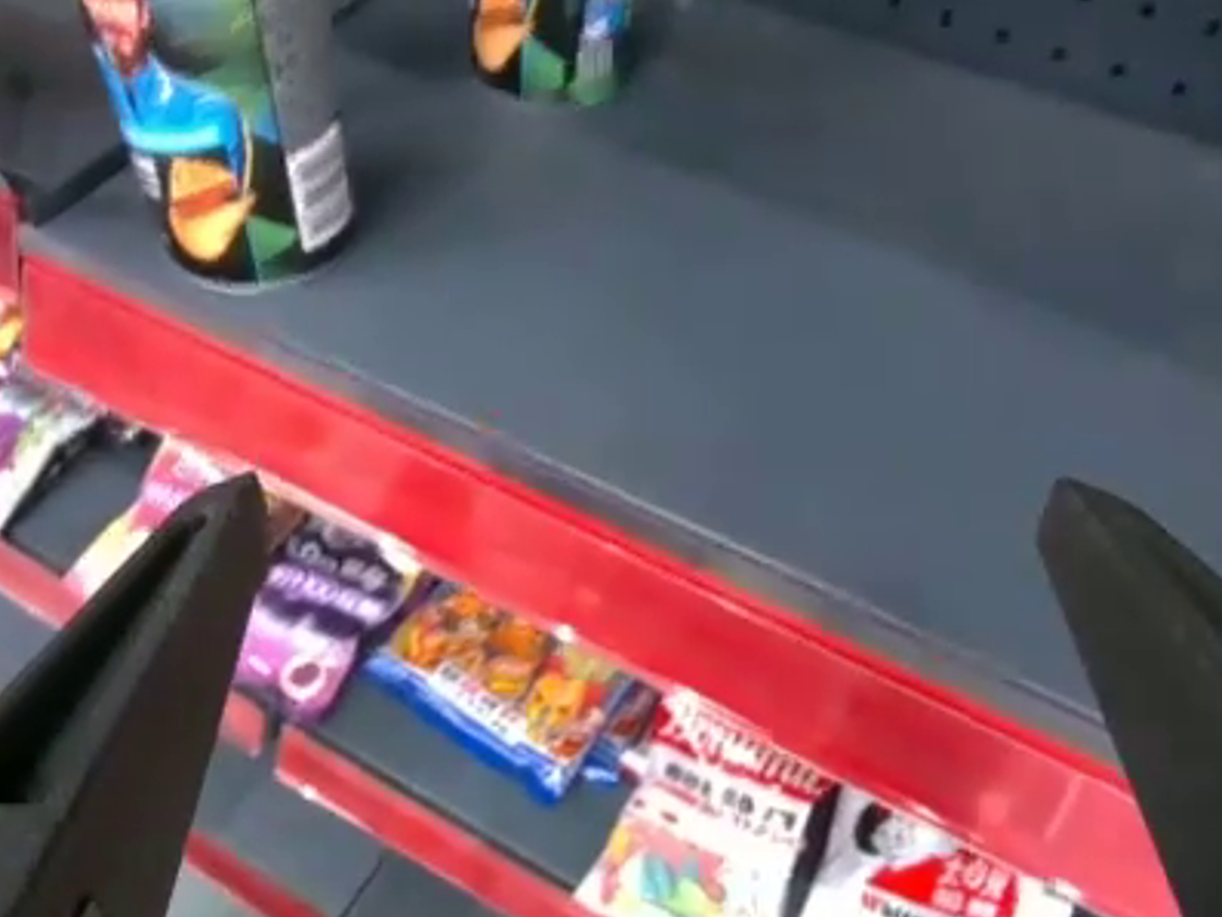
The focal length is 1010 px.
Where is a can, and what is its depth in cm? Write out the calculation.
Position in the image: (210, 53)
Endpoints: (126, 143), (337, 117)
Apparent size = sqrt((337 - 126)^2 + (143 - 117)^2) = 213 px
True size ≈ 5.8 cm
Distance from the camera = focal length * true size / apparent size = 1010 * 5.8 / 213 = 27.5 cm
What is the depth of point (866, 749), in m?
0.26
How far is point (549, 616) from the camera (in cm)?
28.9
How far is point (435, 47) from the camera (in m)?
0.42
